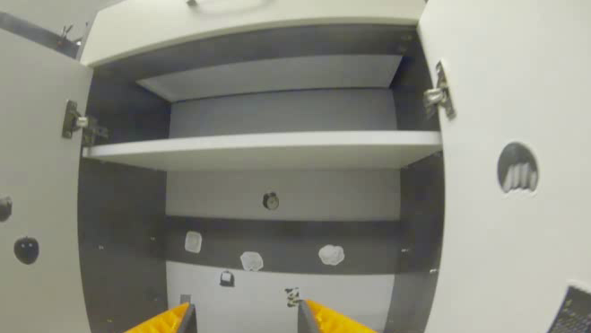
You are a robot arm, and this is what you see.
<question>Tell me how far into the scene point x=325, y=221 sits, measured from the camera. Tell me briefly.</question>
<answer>About 55 cm from the camera.</answer>
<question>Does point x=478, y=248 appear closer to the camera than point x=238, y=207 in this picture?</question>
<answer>yes</answer>
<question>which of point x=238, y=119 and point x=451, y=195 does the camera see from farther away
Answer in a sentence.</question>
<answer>Point x=238, y=119 is more distant.</answer>
